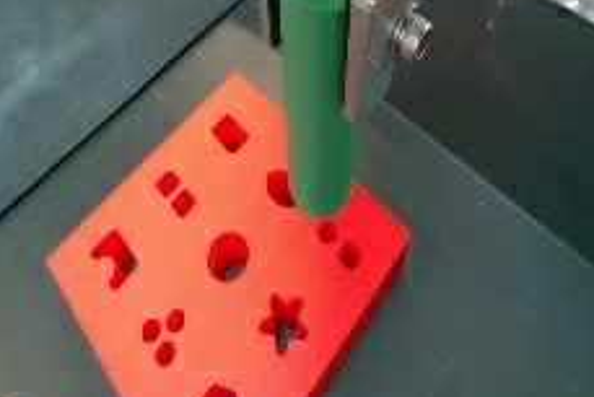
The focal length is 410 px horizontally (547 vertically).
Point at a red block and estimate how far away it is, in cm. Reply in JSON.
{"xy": [201, 291], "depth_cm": 33.4}
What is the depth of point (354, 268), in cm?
36.3
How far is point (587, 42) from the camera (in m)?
0.296
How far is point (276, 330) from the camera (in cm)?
34.2
